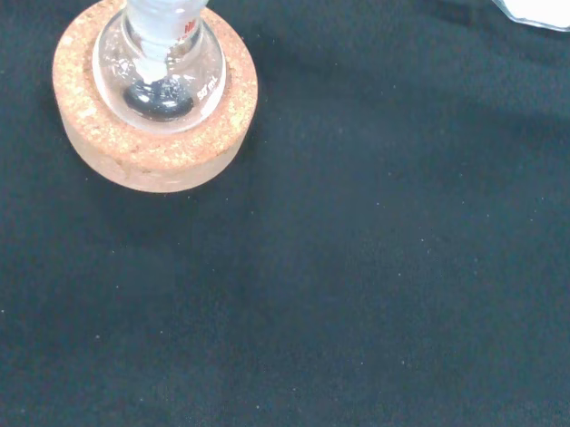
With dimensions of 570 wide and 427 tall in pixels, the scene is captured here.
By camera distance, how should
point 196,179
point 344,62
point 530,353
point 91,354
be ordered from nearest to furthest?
point 91,354
point 196,179
point 530,353
point 344,62

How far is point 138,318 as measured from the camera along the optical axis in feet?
0.711

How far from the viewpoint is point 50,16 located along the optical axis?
0.807ft

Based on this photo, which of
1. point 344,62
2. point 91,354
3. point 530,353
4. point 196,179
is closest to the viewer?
point 91,354

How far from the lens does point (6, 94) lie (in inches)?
9.08

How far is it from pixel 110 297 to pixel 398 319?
12.1cm

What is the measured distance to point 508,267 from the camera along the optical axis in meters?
0.266

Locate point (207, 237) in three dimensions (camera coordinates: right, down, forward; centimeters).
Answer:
(-3.3, 1.0, 23.3)

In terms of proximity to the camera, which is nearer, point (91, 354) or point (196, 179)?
point (91, 354)

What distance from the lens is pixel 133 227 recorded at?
0.745 ft

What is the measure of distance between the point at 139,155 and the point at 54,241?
4.8cm

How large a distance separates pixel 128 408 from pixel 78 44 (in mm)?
139

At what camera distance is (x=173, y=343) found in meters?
0.217

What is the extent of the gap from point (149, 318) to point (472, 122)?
18.7cm

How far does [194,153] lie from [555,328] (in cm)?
18.6

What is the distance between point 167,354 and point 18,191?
0.086 meters

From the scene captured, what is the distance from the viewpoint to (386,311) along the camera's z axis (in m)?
0.244

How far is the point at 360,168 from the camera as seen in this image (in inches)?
10.34

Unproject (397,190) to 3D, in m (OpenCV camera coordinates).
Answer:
(0.053, -0.011, 0.264)

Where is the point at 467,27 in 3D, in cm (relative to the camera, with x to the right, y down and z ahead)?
(10.0, -10.3, 30.7)

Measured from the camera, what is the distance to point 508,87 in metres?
0.301

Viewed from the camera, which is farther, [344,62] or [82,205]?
[344,62]
